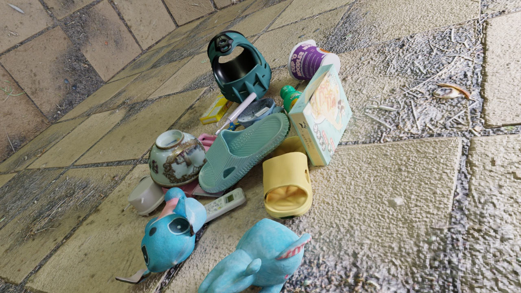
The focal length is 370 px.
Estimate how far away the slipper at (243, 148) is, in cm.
84.8
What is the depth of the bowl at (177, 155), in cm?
94.9
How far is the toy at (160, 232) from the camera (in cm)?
77.9
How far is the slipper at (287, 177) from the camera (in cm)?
78.7
